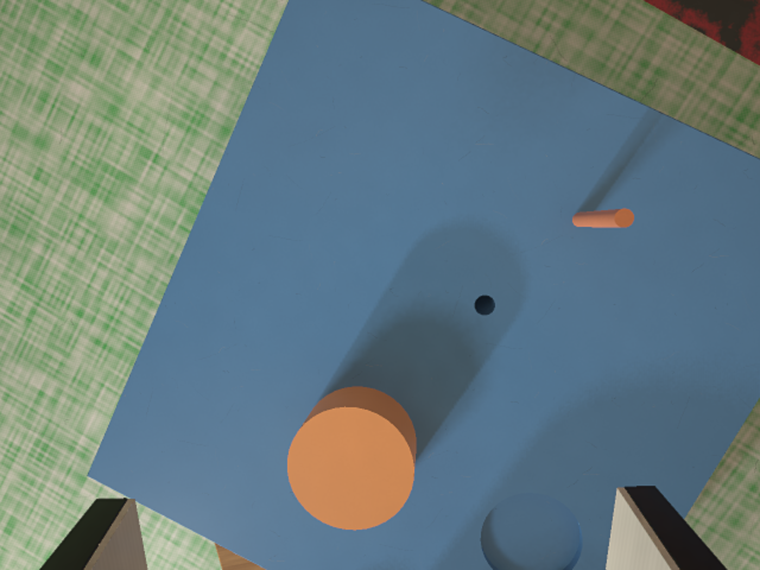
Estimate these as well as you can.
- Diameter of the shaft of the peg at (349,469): 1.5 inches
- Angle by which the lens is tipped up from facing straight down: 9°
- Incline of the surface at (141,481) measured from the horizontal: 0°
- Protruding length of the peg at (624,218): 1.5 inches
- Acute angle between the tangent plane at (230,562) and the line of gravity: 90°
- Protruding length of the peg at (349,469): 0.8 inches
